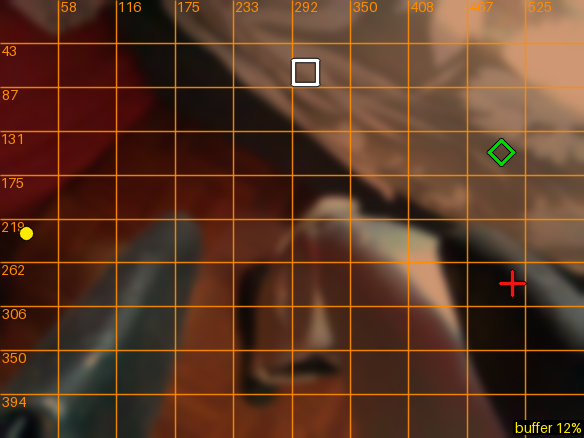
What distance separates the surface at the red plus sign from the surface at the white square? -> 0.252m
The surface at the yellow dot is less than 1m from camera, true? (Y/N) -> Y
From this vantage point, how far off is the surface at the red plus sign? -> 0.072m
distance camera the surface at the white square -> 0.287m
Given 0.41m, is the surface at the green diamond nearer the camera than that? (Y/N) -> Y
